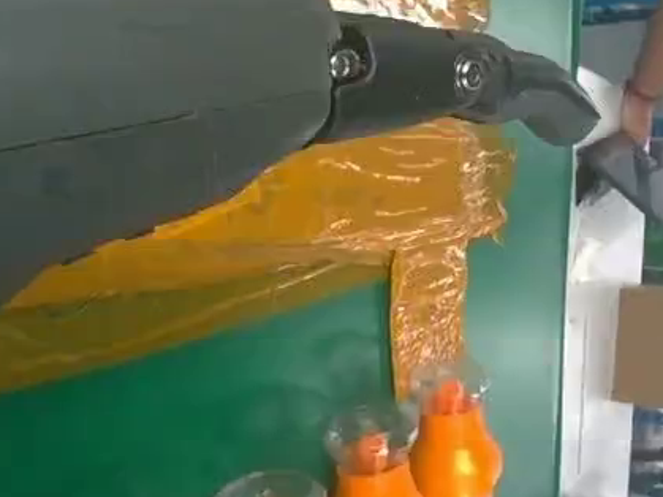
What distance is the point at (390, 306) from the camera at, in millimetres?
490 millimetres
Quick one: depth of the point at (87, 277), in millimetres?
302 millimetres
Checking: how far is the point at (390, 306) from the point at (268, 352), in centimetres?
12 centimetres
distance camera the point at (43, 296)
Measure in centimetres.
29 centimetres
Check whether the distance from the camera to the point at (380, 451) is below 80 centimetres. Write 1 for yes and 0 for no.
1
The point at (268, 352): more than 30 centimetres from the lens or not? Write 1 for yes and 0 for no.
1
